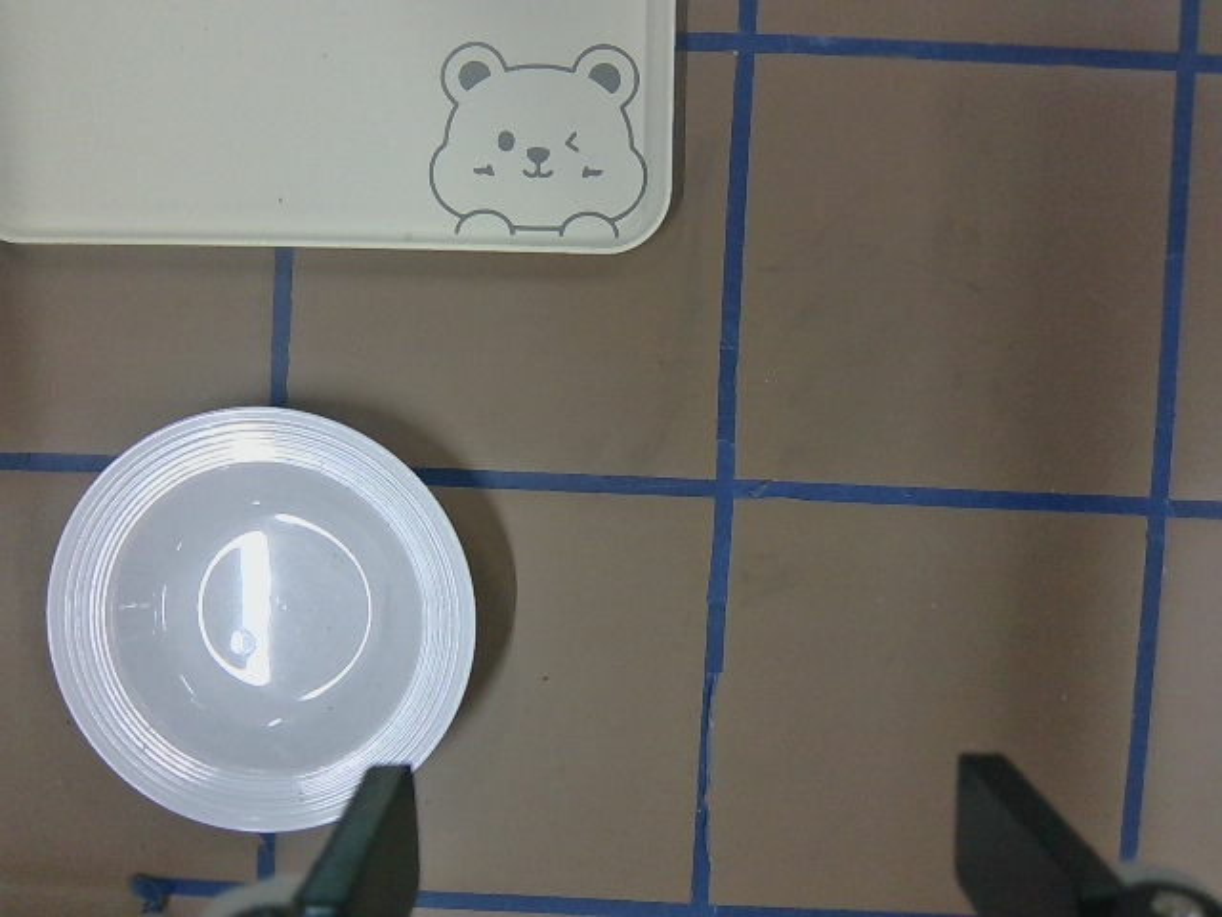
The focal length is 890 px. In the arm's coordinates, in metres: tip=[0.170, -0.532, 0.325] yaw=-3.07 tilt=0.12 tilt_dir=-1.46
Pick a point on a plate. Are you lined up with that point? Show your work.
Plate: pixel (260, 642)
Where the gripper would land: (643, 571)
Error right in the picture ≈ -0.211 m
Error up in the picture ≈ -0.033 m
Picture right, in the arm's axes = (cos(yaw), sin(yaw)) = (cos(-3.07), sin(-3.07)) = (-0.997, -0.072)
Picture up, in the arm's axes = (-sin(yaw), cos(yaw)) = (0.072, -0.997)
Move = error right × picture right + error up × picture up = -0.211 × (-0.997, -0.072) + (-0.033) × (0.072, -0.997) = (0.208, 0.048) m
New position = tip + move = (0.170, -0.532) + (0.208, 0.048) = (0.378, -0.484) m
Length of the move = √(0.208² + 0.048²) = 0.213 m
Lined up (within 0.02 m)? 0.213 ≥ 0.02, so no
